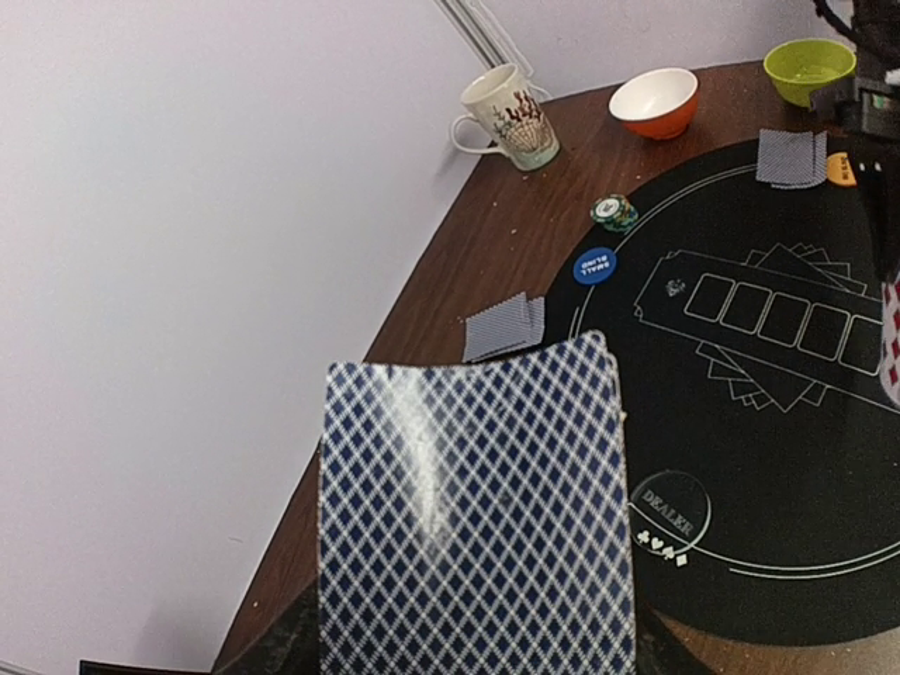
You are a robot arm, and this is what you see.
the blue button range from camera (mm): 464
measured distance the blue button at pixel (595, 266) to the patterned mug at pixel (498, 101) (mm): 268
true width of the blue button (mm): 46
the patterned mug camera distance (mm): 553
